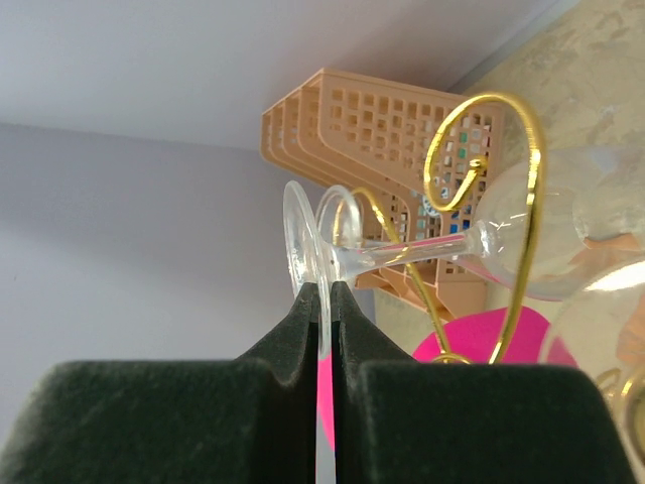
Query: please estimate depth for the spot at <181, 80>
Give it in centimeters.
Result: 62.4 centimeters
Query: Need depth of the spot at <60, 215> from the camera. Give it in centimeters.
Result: 73.7 centimeters
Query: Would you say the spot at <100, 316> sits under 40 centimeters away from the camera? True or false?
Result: False
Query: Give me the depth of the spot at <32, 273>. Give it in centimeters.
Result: 71.3 centimeters
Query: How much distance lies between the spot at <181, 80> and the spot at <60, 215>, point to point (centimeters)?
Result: 35.9 centimeters
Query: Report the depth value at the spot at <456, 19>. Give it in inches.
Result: 20.6 inches
